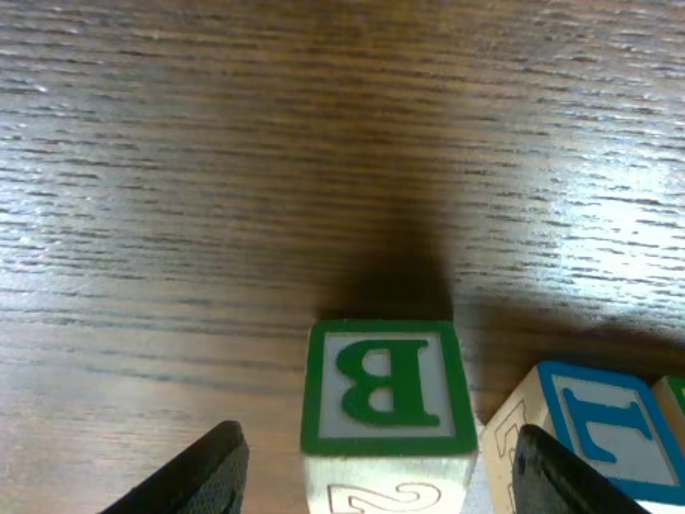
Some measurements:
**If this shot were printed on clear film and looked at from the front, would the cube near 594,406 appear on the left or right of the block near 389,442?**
right

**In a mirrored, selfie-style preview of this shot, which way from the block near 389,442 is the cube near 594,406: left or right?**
left

